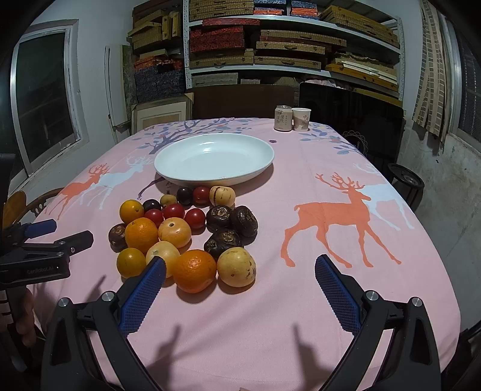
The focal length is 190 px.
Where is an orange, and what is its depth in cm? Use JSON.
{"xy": [194, 270], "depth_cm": 15.9}
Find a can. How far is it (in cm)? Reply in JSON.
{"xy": [283, 118], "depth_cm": 58.9}
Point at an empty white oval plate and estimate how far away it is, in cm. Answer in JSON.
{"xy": [214, 159], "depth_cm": 41.8}
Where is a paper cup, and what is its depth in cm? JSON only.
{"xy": [301, 118], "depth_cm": 58.9}
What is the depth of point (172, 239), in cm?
20.6
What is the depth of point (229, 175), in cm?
35.6
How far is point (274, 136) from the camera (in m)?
0.569
